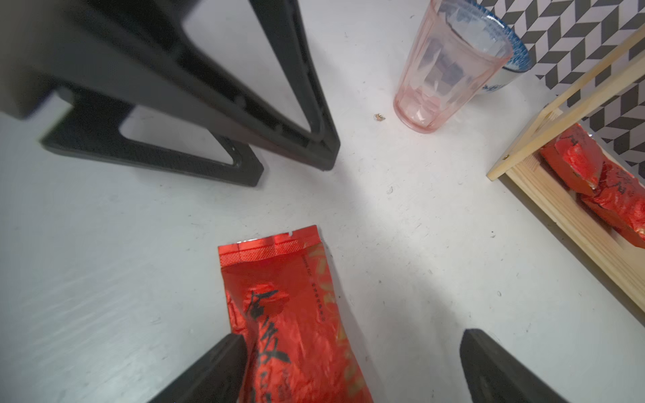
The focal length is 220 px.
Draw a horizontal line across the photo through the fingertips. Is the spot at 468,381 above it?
No
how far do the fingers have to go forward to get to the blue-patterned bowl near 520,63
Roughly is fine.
22 centimeters
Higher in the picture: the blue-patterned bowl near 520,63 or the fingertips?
The blue-patterned bowl near 520,63
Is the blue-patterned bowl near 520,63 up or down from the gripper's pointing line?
Up
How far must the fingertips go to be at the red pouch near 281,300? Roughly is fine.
3 centimeters
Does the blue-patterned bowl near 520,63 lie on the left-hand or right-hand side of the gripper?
Right
